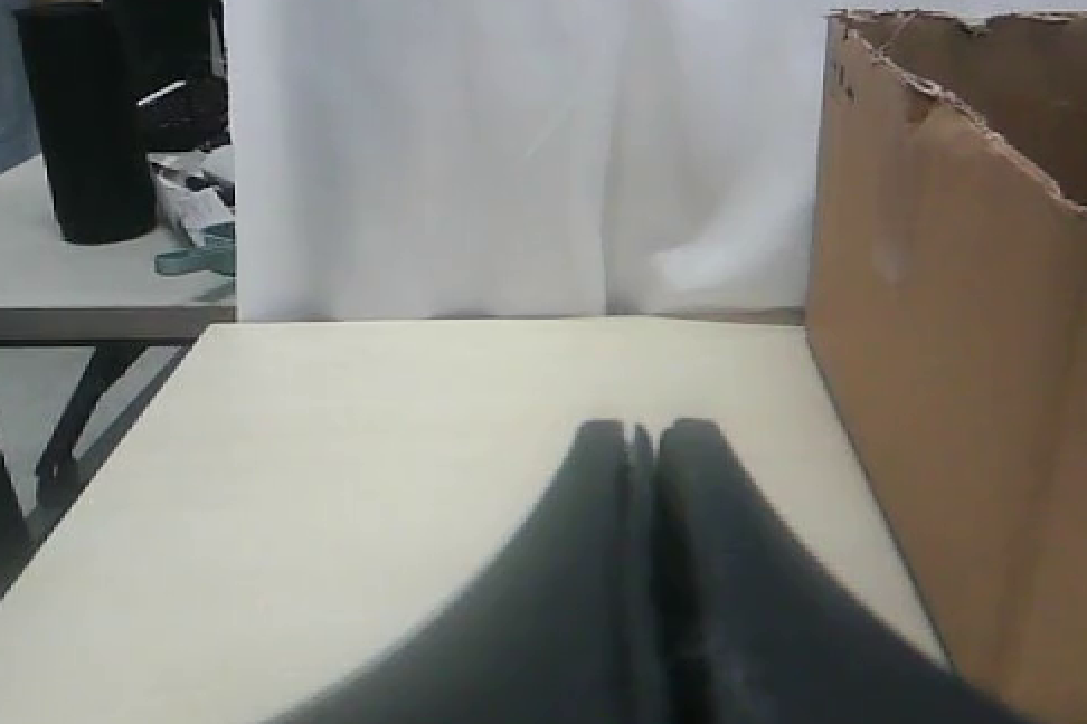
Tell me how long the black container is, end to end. ~0.18 meters
